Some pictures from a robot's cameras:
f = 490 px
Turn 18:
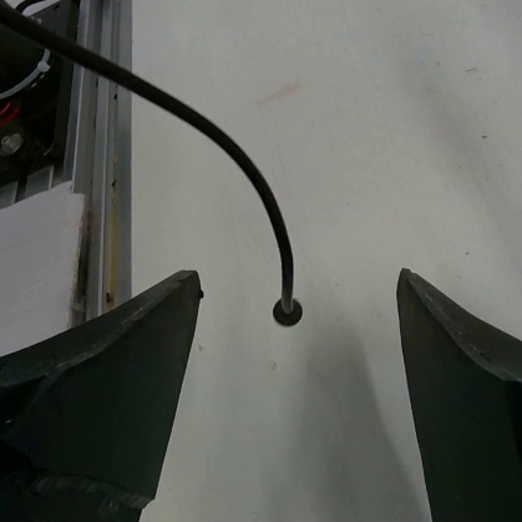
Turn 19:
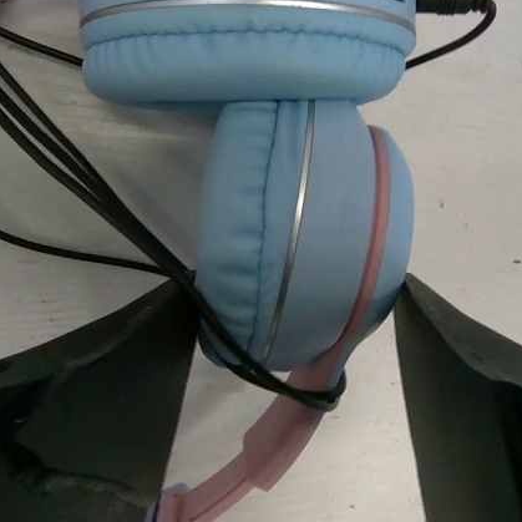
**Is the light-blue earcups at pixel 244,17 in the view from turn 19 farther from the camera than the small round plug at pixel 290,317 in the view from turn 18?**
No.

